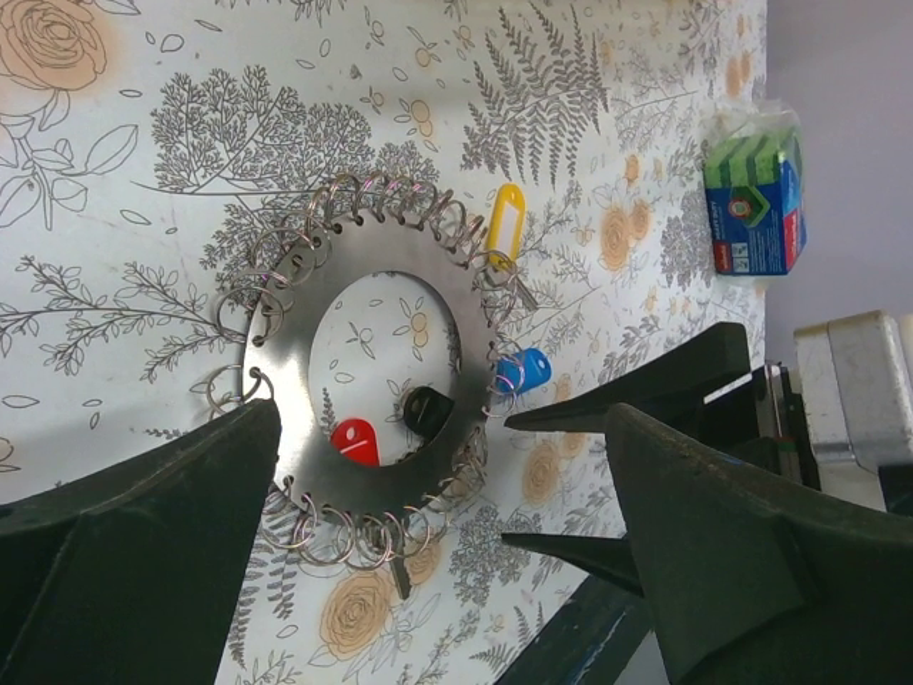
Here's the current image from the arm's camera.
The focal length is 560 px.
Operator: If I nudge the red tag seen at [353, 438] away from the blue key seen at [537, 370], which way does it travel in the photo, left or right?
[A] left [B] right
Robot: [A] left
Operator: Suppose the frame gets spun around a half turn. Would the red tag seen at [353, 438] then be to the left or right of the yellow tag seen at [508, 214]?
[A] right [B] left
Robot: [A] right
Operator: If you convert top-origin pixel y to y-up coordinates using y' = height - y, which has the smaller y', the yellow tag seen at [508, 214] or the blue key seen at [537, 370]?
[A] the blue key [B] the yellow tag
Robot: [A] the blue key
